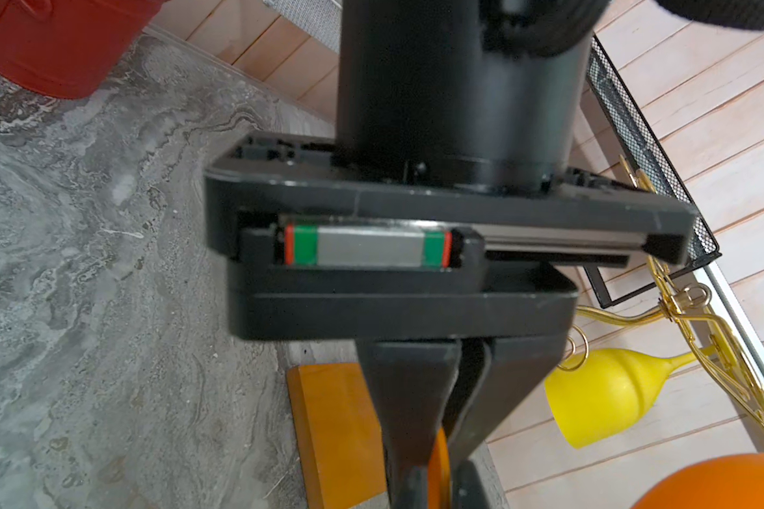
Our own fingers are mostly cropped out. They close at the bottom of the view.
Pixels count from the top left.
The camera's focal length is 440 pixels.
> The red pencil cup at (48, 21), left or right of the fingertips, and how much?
26.8 cm left
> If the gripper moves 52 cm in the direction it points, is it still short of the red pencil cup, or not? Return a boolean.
False
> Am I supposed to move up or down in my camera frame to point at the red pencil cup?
Up
